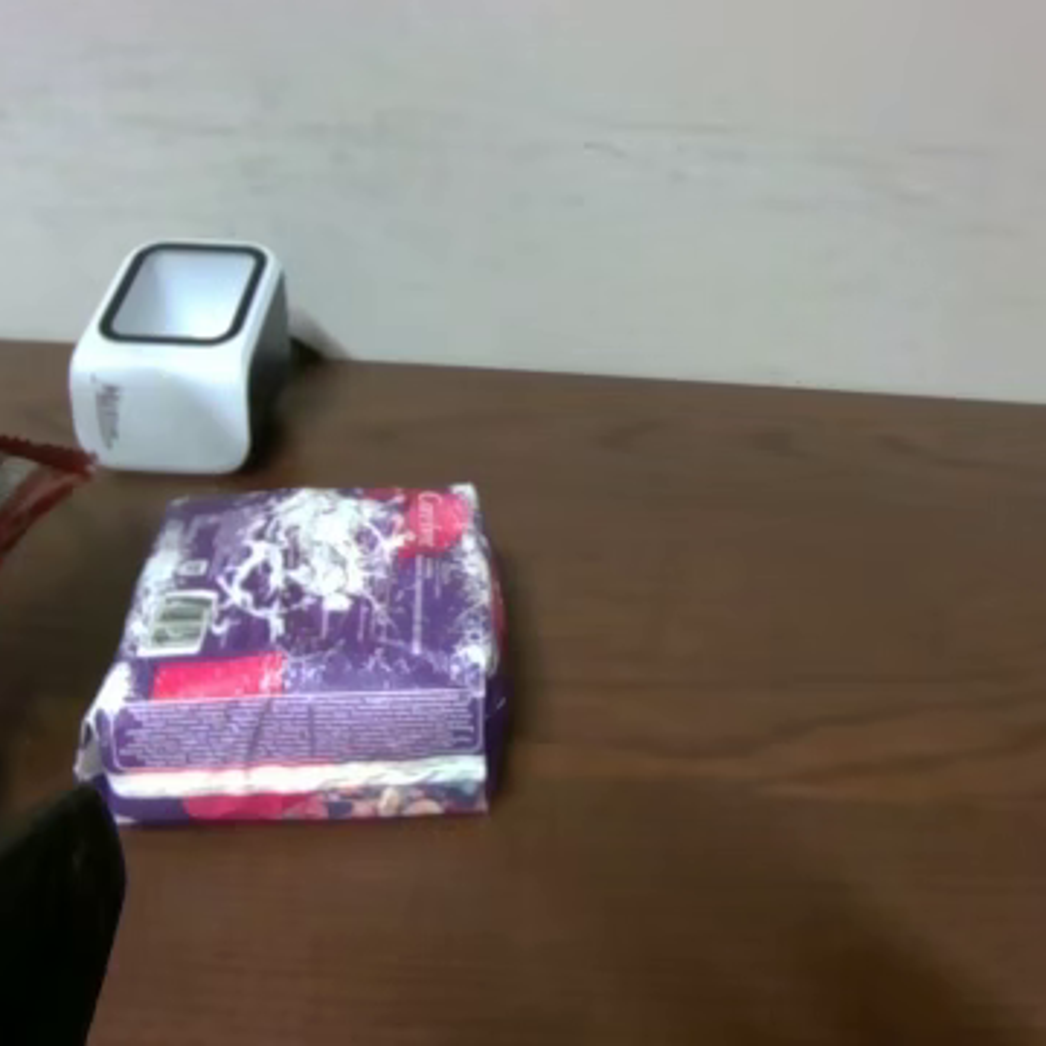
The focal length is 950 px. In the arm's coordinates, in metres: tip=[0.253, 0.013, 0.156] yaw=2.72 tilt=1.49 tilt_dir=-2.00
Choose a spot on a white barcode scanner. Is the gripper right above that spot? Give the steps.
White barcode scanner: at (181, 353)
Spot straight below the gripper: below the picture
Error right in the picture: about -0.189 m
Error up in the picture: about 0.369 m
Picture right, in the arm's axes = (cos(yaw), sin(yaw)) = (cos(2.72), sin(2.72)) = (-0.912, 0.409)
Picture up, in the arm's axes = (-sin(yaw), cos(yaw)) = (-0.409, -0.912)
Move = error right * picture right + error up * picture up = -0.189 * (-0.912, 0.409) + 0.369 * (-0.409, -0.912) = (0.021, -0.414) m
New position = tip + move = (0.253, 0.013) + (0.021, -0.414) = (0.274, -0.401) m
Length of the move = sqrt(0.021^2 + (-0.414)^2) = 0.415 m
Lined up (within 0.02 m)? 0.415 >= 0.02, so no
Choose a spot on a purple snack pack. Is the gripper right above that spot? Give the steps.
Purple snack pack: at (303, 695)
Spot straight below the gripper: below the picture
Error right in the picture: about -0.075 m
Error up in the picture: about 0.145 m
Picture right, in the arm's axes = (cos(yaw), sin(yaw)) = (cos(2.72), sin(2.72)) = (-0.912, 0.409)
Picture up, in the arm's axes = (-sin(yaw), cos(yaw)) = (-0.409, -0.912)
Move = error right * picture right + error up * picture up = -0.075 * (-0.912, 0.409) + 0.145 * (-0.409, -0.912) = (0.009, -0.163) m
New position = tip + move = (0.253, 0.013) + (0.009, -0.163) = (0.262, -0.150) m
Length of the move = sqrt(0.009^2 + (-0.163)^2) = 0.163 m
Lined up (within 0.02 m)? 0.163 >= 0.02, so no
